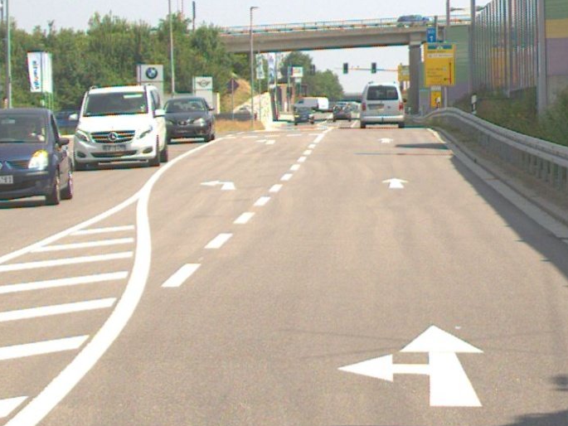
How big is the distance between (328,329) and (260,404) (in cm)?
450

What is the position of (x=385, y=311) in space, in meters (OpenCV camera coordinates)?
(0.72, 0.69, 19.99)

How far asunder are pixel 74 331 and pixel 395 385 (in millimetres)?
3994

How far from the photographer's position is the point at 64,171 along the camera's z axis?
45.5m

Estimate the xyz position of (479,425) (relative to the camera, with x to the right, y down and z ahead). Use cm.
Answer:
(91, 98, 1325)

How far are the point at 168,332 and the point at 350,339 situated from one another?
4.03 feet

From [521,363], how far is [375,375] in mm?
1113

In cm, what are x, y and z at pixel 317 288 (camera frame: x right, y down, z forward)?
(27, 58, 2240)

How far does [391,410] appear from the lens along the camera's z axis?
13.9m

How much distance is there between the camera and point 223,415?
1355cm

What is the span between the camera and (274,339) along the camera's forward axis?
17.7 m

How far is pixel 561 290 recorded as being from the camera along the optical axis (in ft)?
73.1

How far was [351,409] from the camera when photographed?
13.6 m

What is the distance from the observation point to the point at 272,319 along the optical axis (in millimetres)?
19248

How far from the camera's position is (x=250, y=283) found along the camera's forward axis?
75.0 ft

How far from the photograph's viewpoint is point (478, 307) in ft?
67.2

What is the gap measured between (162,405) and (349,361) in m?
2.56
